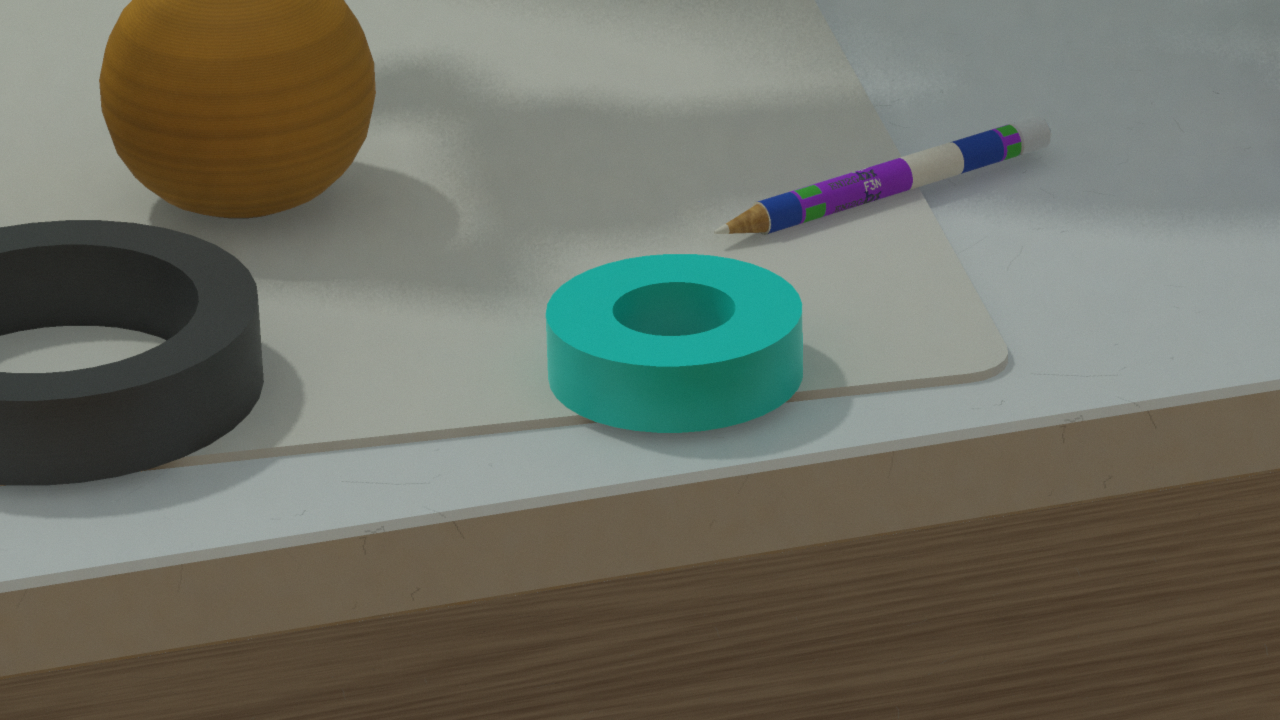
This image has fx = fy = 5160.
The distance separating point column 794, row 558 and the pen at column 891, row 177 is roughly one hundred eight centimetres.
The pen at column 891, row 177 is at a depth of one hundred forty-four centimetres.
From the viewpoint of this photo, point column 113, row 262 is one hundred thirty-seven centimetres away.
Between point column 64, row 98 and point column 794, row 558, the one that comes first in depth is point column 64, row 98.
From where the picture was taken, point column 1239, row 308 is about one hundred thirty-eight centimetres away.
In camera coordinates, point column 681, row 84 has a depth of one hundred fifty-one centimetres.
